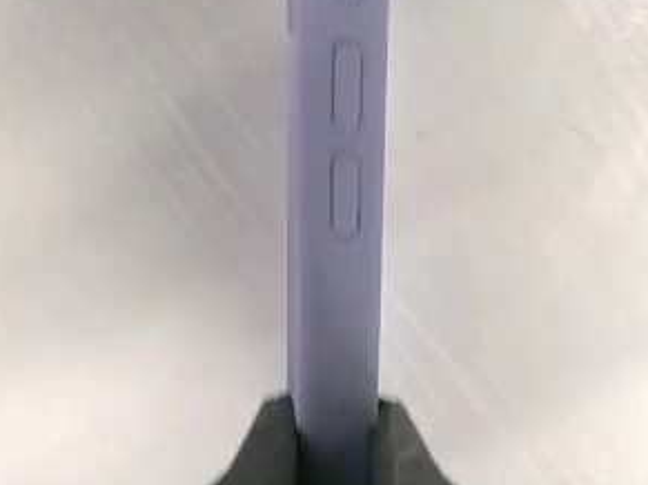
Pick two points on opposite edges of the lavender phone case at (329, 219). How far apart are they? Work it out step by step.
Physical size ≈ 1.3 cm
Opposite edges: (288, 219), (381, 220)
Apparent size = √((381 − 288)² + (220 − 219)²) = 93 px
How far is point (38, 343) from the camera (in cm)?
24.2
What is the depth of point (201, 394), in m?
0.242
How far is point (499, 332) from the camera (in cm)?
22.2
